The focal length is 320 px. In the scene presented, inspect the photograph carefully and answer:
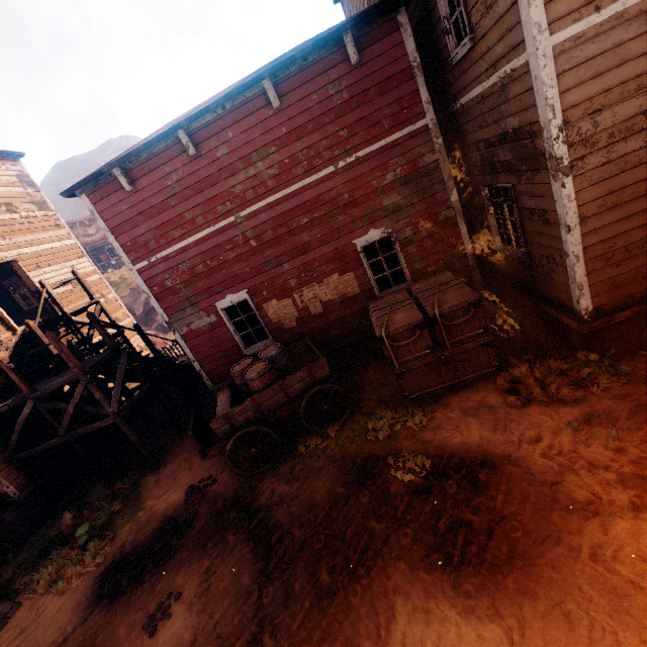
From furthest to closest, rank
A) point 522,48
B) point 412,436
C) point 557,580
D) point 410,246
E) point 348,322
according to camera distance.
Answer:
point 348,322 > point 410,246 > point 412,436 > point 522,48 > point 557,580

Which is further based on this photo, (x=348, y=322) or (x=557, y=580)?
(x=348, y=322)

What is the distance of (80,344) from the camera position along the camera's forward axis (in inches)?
486

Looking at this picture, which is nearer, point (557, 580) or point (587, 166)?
point (557, 580)

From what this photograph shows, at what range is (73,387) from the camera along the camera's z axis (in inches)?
375

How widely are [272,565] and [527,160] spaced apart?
297 inches

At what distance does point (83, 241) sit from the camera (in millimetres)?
40125

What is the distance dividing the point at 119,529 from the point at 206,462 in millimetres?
2241

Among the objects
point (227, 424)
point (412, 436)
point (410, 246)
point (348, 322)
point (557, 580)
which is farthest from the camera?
point (348, 322)

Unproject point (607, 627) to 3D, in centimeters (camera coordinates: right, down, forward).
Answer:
(269, 288, 306)

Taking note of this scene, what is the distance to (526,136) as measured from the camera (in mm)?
4930

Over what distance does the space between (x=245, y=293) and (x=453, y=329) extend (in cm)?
513

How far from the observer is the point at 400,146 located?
23.1 ft

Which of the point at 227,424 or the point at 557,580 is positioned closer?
the point at 557,580

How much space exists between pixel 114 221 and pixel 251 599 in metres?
8.33

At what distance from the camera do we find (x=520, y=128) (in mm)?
4996

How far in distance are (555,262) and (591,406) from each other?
7.89ft

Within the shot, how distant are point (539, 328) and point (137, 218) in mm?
9710

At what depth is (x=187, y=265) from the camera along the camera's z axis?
8.27 m

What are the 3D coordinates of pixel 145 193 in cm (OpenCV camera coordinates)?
(-422, -307, 764)

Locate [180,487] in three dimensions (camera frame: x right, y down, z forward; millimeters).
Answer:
(-3489, 4007, 7891)

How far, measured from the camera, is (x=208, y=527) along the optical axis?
6379mm

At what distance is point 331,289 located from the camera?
8.31 meters
